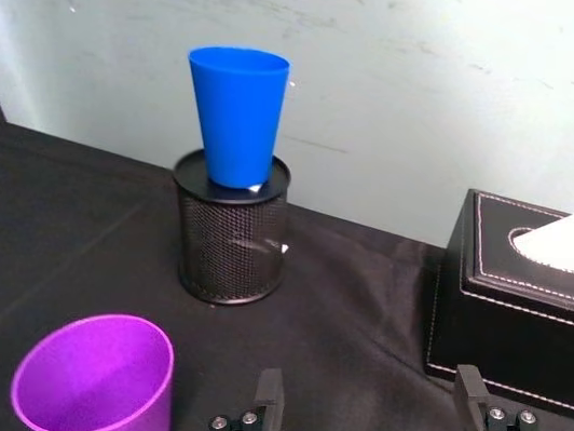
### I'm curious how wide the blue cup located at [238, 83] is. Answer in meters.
0.05 m

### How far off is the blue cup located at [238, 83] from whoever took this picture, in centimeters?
25 cm

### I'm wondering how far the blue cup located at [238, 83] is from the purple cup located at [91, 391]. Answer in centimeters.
19 cm

